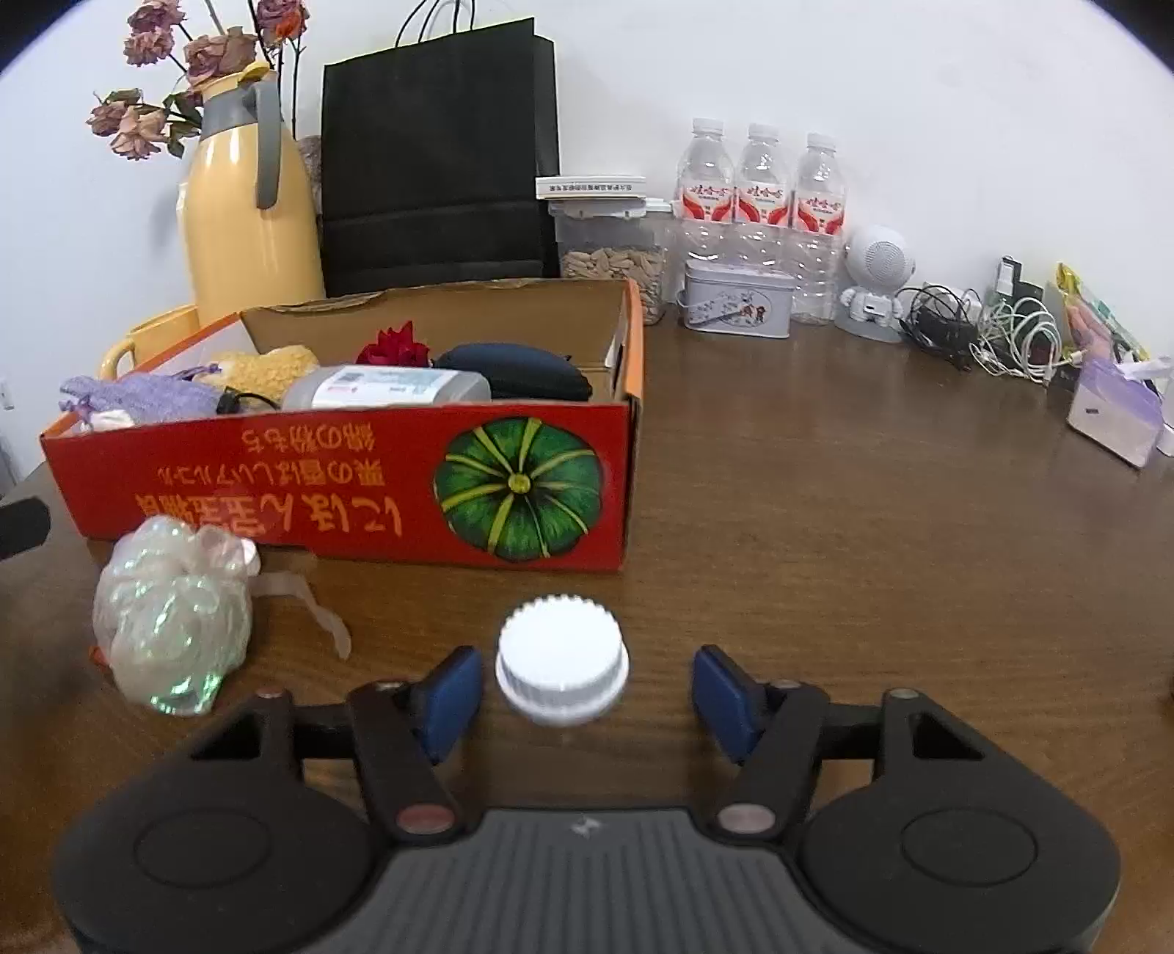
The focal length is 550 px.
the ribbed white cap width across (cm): 4.0
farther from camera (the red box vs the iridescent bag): red box
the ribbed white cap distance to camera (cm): 15.3
